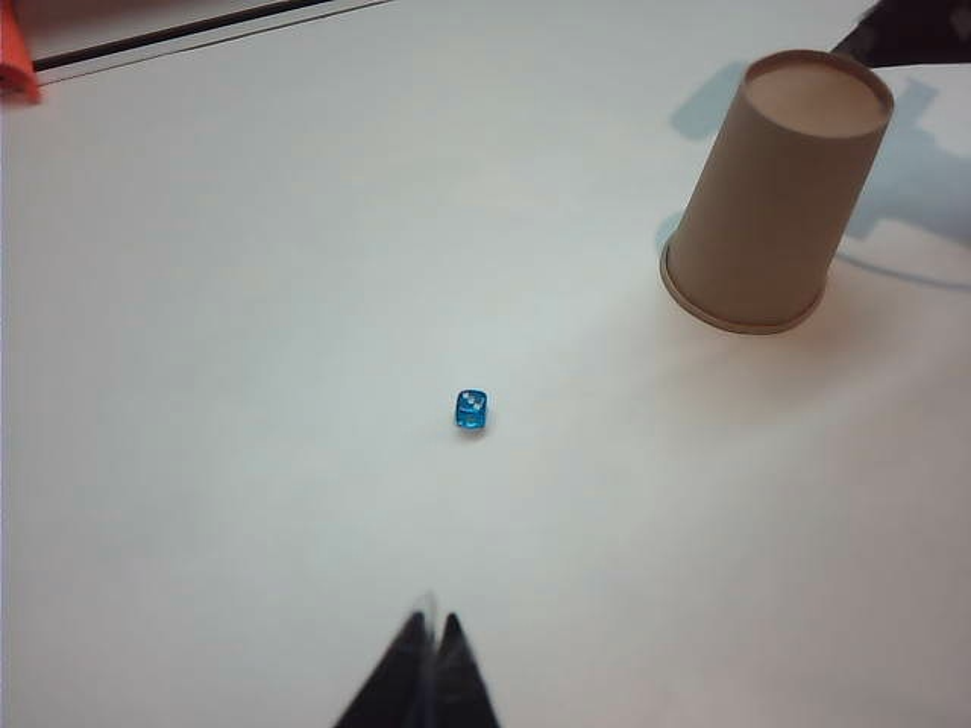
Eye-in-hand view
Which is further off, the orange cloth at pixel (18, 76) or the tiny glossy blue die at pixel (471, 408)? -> Probably the orange cloth.
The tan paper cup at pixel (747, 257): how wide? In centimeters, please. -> Something like 5.7 centimeters.
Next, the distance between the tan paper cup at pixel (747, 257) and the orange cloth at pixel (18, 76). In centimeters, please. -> That's roughly 40.2 centimeters.
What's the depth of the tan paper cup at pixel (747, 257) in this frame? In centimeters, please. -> 27.4 centimeters from the camera.
